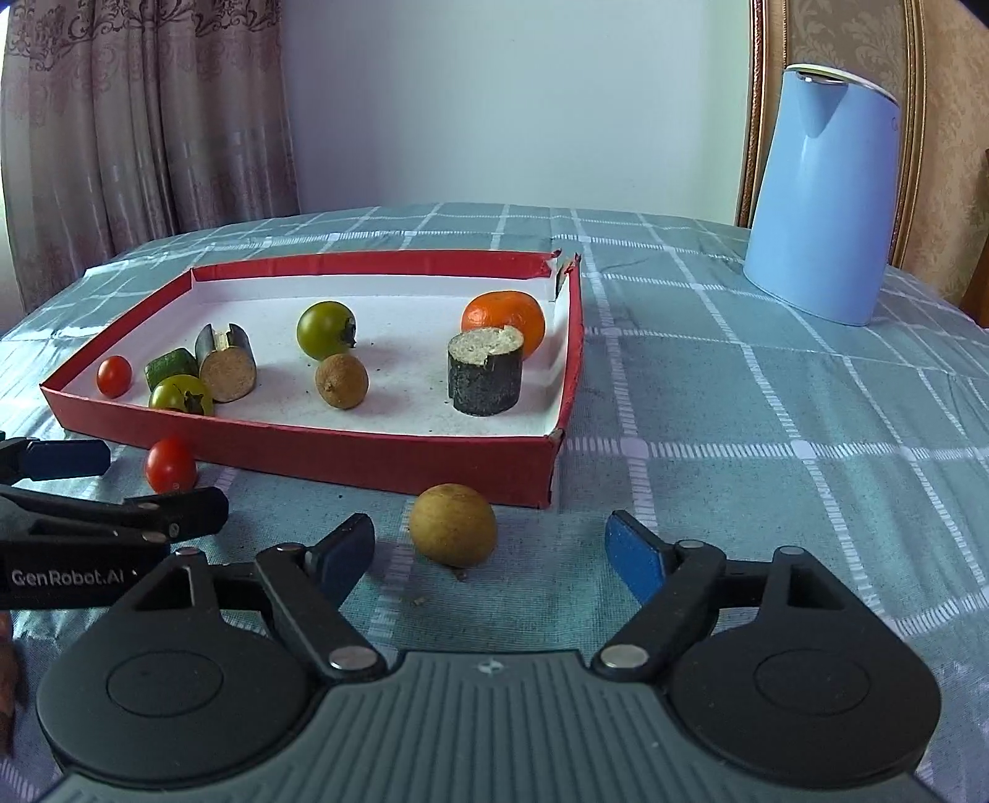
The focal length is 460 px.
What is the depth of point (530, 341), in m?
0.241
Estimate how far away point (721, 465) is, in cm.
18.6
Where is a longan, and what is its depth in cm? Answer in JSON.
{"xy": [453, 525], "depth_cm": 14.1}
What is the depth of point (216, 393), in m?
0.214
